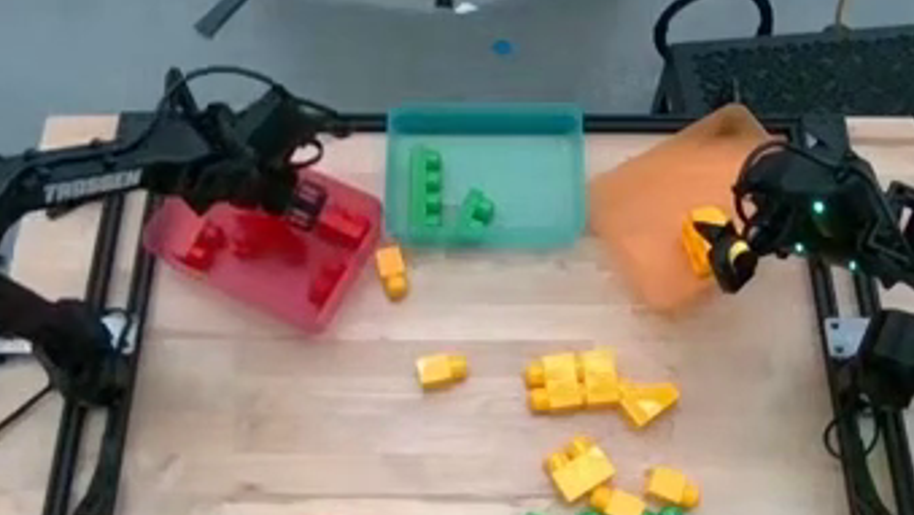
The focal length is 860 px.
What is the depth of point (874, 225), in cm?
75.5
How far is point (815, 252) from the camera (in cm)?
82.8
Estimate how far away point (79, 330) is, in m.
0.89
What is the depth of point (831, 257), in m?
0.81
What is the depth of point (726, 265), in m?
0.85
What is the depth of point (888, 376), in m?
0.91
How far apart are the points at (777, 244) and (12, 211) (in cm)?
70.4
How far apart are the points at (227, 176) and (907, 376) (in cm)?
72.3
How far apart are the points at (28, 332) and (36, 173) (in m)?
0.20
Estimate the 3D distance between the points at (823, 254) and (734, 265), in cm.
8.3
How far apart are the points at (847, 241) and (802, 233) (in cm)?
4.9
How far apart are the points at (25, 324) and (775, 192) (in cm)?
73.4
